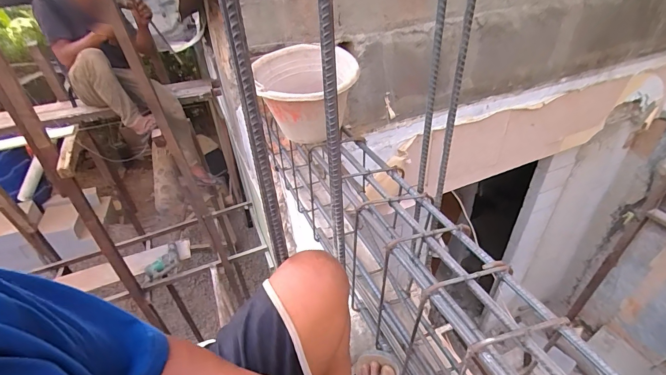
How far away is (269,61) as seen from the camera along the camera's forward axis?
85.8 cm

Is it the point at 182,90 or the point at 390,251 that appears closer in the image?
the point at 390,251

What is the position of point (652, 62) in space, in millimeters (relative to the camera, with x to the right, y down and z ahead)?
(1827, -713, 1975)

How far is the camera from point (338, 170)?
483 millimetres

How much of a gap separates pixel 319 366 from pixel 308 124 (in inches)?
19.45

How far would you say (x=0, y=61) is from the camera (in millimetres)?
1517

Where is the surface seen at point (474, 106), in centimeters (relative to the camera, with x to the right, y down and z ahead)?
(69.9, -39.8, 170.6)

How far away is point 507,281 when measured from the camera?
0.50 metres

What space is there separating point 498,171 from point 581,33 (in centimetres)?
79.5

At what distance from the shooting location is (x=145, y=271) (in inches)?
96.41

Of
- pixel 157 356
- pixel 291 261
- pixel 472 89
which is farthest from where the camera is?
pixel 472 89

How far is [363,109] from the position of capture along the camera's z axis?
1.54m

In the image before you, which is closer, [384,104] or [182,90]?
[384,104]

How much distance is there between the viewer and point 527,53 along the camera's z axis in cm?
162.5

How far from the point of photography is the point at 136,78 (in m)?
1.86

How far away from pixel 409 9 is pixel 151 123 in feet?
4.74

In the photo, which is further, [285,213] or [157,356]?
[285,213]

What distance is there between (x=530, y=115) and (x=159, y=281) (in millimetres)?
2623

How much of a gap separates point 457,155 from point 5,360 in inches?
74.92

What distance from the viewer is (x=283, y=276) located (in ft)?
1.65

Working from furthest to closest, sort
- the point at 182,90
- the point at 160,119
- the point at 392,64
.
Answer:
the point at 182,90
the point at 160,119
the point at 392,64

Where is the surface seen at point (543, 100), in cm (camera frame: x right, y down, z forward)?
(114.5, -47.4, 187.5)

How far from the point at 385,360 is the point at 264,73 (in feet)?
2.34
